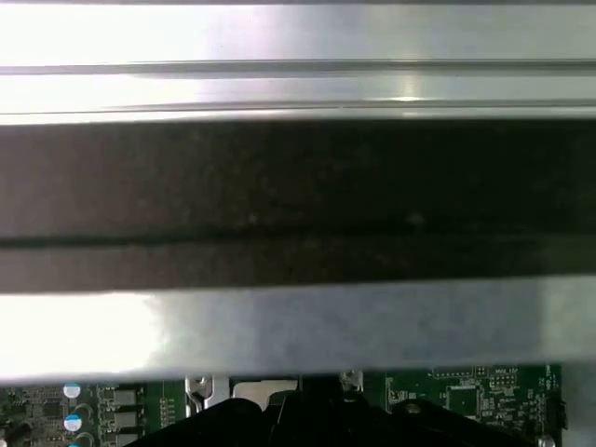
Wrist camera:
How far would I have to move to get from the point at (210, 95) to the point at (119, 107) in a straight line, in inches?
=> Approx. 2.0 inches
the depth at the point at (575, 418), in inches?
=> Approx. 7.8 inches
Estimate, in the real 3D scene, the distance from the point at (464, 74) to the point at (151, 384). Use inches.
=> Approx. 9.1 inches
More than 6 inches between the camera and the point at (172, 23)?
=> Yep
